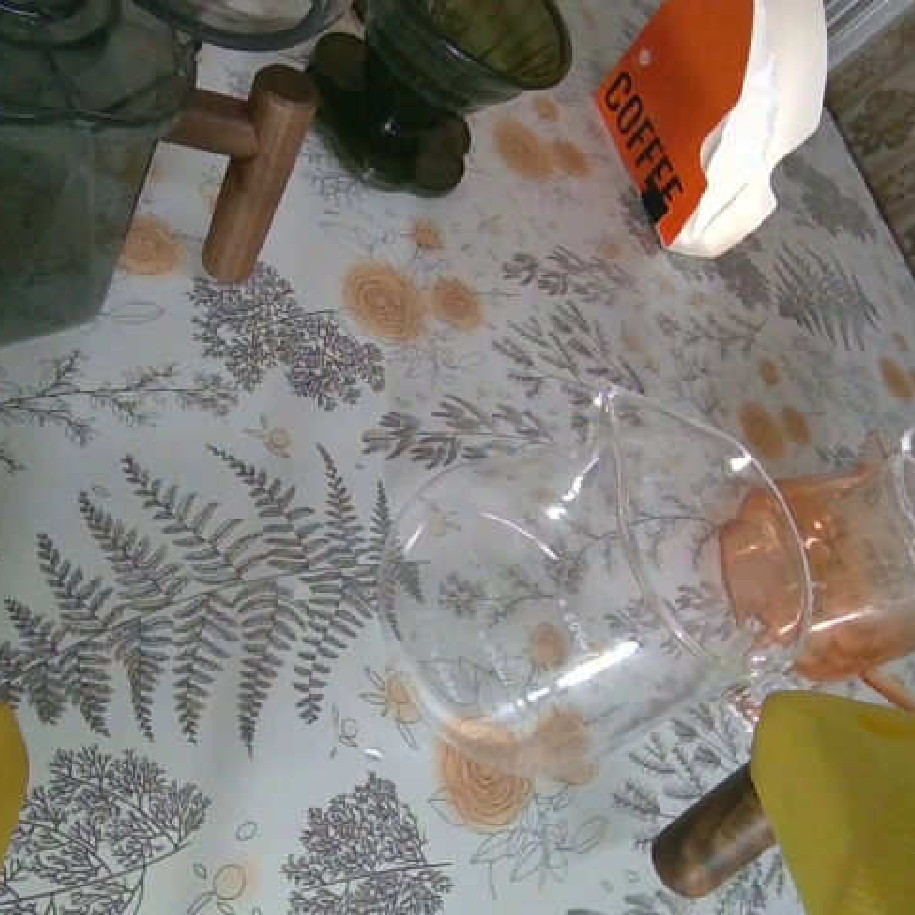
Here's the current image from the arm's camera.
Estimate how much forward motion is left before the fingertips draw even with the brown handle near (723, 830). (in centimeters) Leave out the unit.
8.3
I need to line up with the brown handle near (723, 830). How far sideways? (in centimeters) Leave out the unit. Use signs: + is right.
10.4
